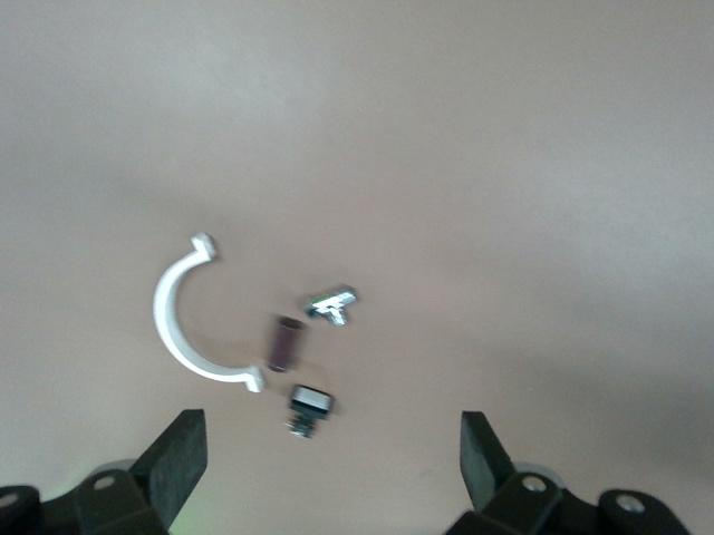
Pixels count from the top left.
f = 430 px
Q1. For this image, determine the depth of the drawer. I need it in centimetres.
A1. not in the image

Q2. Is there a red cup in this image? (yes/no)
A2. no

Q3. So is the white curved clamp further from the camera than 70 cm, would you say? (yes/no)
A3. no

